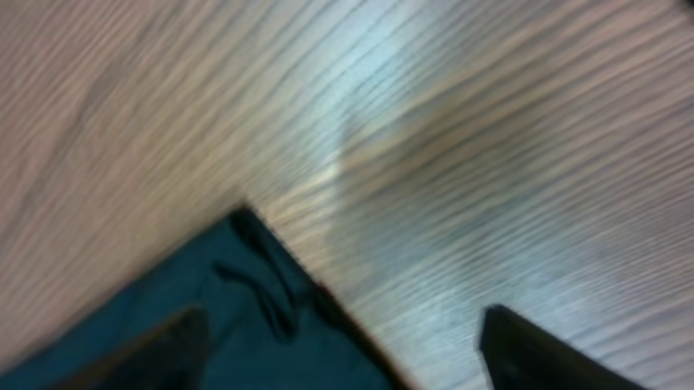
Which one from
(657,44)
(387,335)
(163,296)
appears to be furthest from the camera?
(163,296)

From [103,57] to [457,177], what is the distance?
8.48 inches

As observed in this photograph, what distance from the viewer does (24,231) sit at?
0.852 ft

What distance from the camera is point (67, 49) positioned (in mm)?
209

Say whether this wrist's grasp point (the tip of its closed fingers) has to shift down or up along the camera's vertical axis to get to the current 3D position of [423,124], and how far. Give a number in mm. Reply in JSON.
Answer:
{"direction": "up", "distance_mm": 71}

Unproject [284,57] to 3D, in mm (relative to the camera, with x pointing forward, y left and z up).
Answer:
(186, 31, 72)

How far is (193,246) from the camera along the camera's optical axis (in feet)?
0.76

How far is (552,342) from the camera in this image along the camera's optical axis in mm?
69

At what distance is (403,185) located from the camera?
0.19 meters

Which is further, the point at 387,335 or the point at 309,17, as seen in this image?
the point at 387,335

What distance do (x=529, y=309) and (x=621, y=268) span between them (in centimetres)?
5.1

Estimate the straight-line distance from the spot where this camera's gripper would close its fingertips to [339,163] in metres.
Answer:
0.11

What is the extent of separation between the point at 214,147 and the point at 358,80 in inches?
3.72

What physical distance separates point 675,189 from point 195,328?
0.21m

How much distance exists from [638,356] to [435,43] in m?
0.21

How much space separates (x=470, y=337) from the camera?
0.21 metres

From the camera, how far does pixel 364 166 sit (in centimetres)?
19.5

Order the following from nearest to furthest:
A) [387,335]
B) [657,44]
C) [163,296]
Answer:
[657,44]
[387,335]
[163,296]

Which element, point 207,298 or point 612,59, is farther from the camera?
point 207,298

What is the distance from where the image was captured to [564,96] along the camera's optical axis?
16.5 cm

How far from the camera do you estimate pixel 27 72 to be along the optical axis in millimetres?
219

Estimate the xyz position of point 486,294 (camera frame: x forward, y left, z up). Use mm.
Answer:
(203, -82, -58)

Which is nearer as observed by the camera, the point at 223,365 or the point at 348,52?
the point at 348,52

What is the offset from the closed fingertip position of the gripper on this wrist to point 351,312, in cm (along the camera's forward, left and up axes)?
(12.9, -0.5, -4.1)

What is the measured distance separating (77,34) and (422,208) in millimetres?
225

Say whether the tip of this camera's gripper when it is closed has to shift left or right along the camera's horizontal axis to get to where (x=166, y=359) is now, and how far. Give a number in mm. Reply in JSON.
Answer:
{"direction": "left", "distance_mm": 37}

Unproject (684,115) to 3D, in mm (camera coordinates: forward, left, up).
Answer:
(158, -154, 36)
